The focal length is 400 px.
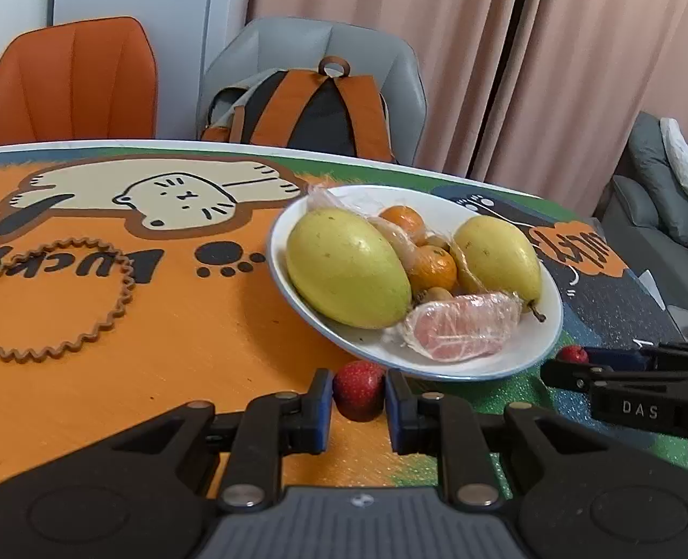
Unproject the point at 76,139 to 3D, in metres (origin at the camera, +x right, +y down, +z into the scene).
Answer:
(-0.691, -0.359, 0.813)

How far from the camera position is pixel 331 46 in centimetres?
78.1

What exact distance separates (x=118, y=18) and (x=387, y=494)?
1.141 metres

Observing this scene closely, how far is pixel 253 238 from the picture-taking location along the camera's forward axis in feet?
1.047

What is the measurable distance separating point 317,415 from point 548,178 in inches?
76.19

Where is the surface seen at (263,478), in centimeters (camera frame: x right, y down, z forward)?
(-1.5, 3.6, 6.6)

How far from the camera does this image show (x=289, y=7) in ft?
3.964

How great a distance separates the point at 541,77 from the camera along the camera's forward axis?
1.358m

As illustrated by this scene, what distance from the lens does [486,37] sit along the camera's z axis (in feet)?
4.188

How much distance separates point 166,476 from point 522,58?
1.719 metres

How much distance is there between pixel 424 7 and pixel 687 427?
60.70 inches

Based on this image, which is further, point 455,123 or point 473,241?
point 455,123

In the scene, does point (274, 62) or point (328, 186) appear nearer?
point (328, 186)

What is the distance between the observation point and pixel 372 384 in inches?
5.29

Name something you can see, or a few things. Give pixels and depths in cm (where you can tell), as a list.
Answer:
- table (96, 312): 22.6 cm
- small red fruit (358, 390): 13.3 cm
- brown zigzag ring (42, 301)
- backpack (306, 107): 69.4 cm
- orange chair (72, 80): 74.2 cm

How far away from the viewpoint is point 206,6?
80.6 cm

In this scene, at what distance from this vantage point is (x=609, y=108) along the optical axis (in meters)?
1.466

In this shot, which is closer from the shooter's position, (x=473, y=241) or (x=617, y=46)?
(x=473, y=241)
